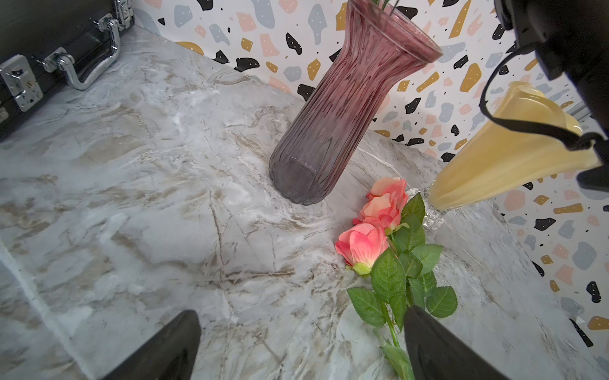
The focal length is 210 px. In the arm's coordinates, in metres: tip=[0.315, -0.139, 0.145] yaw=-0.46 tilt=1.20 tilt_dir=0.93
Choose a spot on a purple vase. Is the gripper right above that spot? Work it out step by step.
Purple vase: pixel (388, 48)
Spot straight below the gripper: (235, 351)
Offset right in the image ≈ 0.043 m
Offset up in the image ≈ 0.173 m
Image right, in the arm's axes = (cos(yaw), sin(yaw)) = (cos(-0.46), sin(-0.46)) = (0.896, -0.444)
Image up, in the arm's axes = (-sin(yaw), cos(yaw)) = (0.444, 0.896)
Move = offset right · image right + offset up · image up = 0.043 · (0.896, -0.444) + 0.173 · (0.444, 0.896) = (0.115, 0.136) m
New position = tip + move = (0.315, -0.139) + (0.115, 0.136) = (0.430, -0.003) m
Distance to move = √(0.115² + 0.136²) = 0.178 m
Lined up (within 0.02 m)? 0.178 ≥ 0.02, so no
